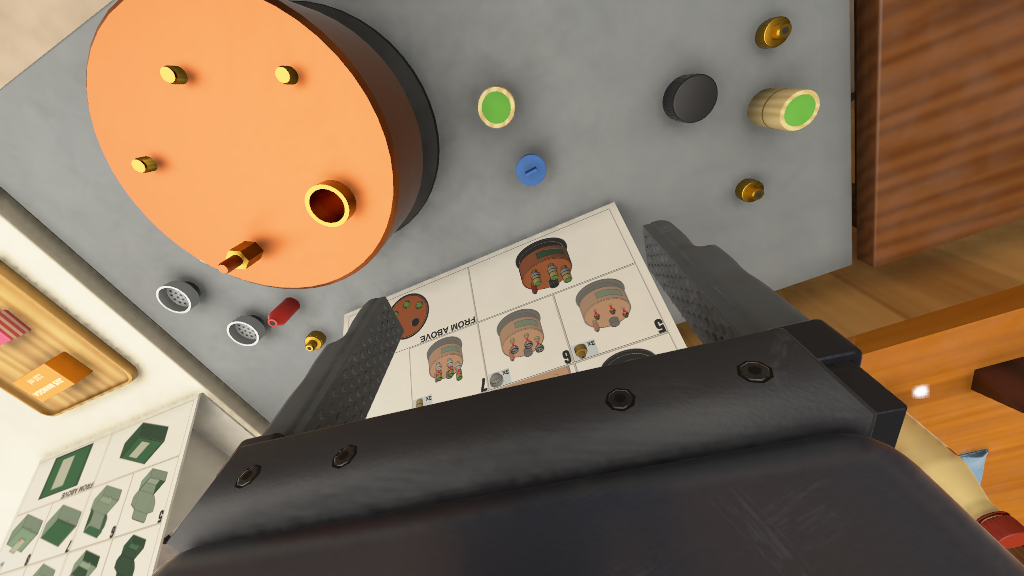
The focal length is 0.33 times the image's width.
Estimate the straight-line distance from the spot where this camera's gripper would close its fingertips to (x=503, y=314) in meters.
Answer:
0.292

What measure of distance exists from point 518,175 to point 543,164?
0.101 feet

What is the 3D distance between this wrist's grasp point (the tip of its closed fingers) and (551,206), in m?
0.334

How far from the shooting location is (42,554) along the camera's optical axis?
57.2 centimetres

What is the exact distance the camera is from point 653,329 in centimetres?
37.2

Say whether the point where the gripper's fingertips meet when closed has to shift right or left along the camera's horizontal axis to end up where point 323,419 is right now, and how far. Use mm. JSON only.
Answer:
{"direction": "left", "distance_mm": 55}

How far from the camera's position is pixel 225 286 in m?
0.532

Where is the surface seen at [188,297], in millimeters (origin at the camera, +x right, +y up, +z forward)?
(-453, -13, 509)

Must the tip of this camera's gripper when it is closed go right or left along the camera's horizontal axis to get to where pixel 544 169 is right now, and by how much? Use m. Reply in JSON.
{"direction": "right", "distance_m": 0.036}

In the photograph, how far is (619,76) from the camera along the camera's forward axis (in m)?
0.398

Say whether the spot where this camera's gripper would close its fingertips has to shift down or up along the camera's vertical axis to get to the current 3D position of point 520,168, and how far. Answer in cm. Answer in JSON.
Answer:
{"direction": "up", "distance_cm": 13.4}

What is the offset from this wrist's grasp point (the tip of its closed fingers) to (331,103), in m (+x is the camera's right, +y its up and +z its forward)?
(-0.139, 0.139, 0.123)

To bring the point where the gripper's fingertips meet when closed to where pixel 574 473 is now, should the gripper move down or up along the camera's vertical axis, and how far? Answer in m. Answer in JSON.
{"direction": "down", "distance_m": 0.029}

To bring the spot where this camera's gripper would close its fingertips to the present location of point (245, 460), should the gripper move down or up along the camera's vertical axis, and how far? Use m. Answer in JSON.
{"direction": "down", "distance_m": 0.038}

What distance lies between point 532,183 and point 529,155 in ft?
0.103

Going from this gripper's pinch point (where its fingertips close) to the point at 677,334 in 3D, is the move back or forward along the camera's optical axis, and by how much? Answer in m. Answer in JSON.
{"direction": "forward", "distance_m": 0.206}

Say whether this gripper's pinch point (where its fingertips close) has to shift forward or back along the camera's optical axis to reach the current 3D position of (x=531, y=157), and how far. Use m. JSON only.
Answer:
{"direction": "forward", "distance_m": 0.253}

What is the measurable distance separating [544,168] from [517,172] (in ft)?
0.102

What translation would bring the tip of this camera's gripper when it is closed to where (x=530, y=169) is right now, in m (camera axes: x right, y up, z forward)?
(0.020, 0.132, 0.256)

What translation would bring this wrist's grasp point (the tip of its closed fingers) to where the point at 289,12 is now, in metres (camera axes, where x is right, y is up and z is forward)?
(-0.155, 0.189, 0.097)
